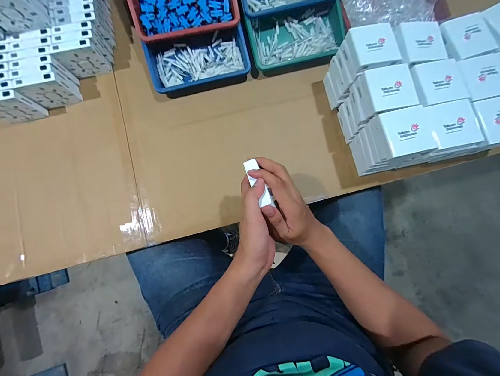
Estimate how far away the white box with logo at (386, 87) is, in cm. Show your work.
Opposite edges: (360, 97), (413, 83)
Physical size ≈ 10.9 cm
Apparent size = √((413 - 360)² + (97 - 83)²) = 55 px
Focal length ≈ 220 px
Depth = focal length · physical size / apparent size = 220 · 10.9 / 55 = 43.6 cm
